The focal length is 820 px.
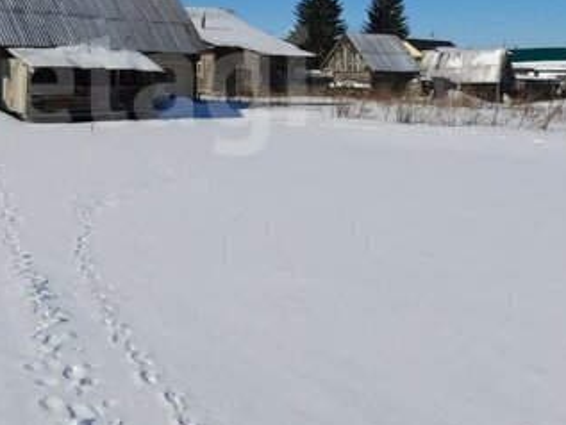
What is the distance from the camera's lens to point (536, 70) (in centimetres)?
6603

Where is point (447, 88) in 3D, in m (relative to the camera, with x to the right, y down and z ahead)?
(10.45, -8.25, 55.67)

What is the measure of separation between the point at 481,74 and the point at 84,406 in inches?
2085

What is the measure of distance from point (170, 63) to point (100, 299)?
22795mm

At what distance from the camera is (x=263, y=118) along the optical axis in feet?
74.6

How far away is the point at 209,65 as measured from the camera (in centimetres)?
4094

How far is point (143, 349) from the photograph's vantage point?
4250 mm

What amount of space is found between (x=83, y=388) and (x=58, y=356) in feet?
1.37

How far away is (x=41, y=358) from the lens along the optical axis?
13.1ft

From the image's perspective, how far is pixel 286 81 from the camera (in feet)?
144

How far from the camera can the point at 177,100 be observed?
26633 mm

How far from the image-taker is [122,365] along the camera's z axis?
4005 millimetres

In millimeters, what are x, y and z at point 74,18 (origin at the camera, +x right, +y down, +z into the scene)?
(-6574, -6024, 24444)

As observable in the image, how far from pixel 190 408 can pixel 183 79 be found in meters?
24.6

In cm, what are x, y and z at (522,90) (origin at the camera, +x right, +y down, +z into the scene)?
(1528, -813, 5620)

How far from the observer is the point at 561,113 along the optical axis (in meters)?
27.1
